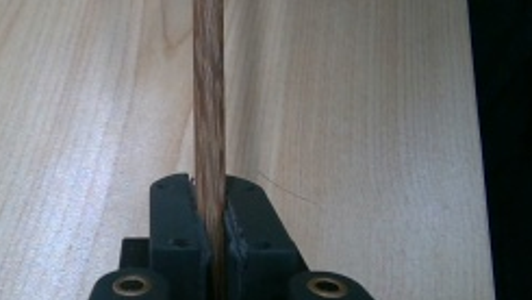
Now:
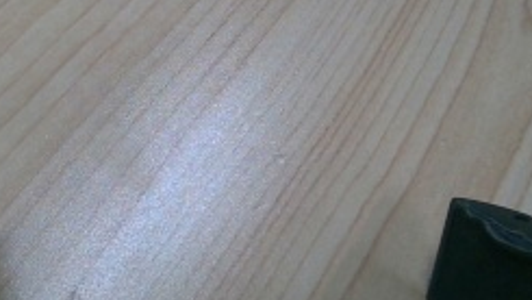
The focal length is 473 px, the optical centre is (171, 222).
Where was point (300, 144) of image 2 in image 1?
[7, 222]
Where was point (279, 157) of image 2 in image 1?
out of view
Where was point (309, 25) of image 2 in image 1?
out of view
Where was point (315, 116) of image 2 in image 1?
[15, 192]
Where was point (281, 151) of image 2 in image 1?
out of view
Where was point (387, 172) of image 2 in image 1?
[82, 218]
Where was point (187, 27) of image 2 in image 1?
out of view
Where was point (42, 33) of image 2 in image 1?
out of view
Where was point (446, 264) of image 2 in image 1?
on the gripper
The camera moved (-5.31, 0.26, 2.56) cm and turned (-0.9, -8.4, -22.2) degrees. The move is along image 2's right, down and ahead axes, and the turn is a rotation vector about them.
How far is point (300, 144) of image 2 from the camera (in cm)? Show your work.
In image 1: (7, 222)
Lens distortion: small
With the camera's turn undone = (7, 222) rotated by (0.9, 8.4, 22.2) degrees = (93, 168)
Parallax in x = 93 - 300 = -207 px
Pixels from centre = 93 - 171 = -78 px
Depth = (focal length * move right - pixels from centre * move ahead) / parallax = (473 * (-5.31) - (-78) * 2.56) / (-207) = (-2511.63 - (-199.68)) / (-207) = -2311.95 / (-207) = 11.2 cm
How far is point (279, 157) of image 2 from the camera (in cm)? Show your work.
In image 1: out of view, so can't triangulate
Estimated depth ~ 11.0 cm
